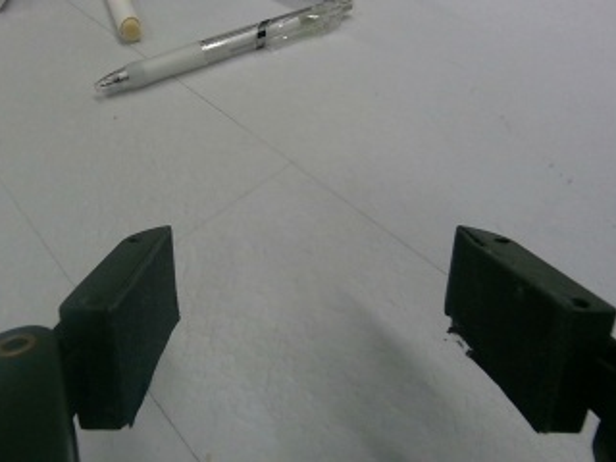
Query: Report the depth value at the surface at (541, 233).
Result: approximately 6.1 inches
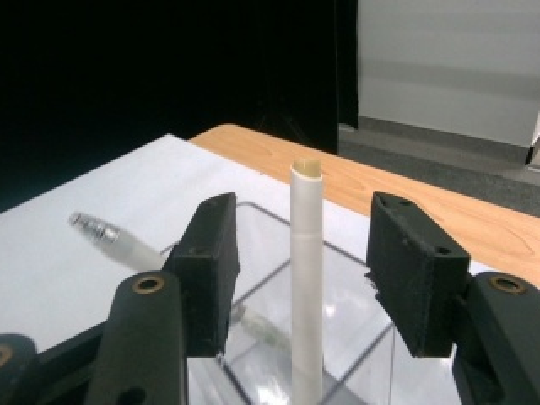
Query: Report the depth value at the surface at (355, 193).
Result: approximately 14.8 inches
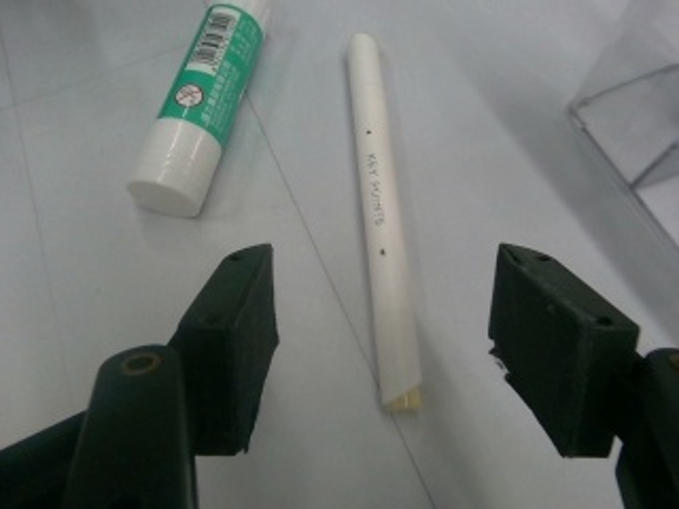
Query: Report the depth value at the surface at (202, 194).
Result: approximately 6.3 inches
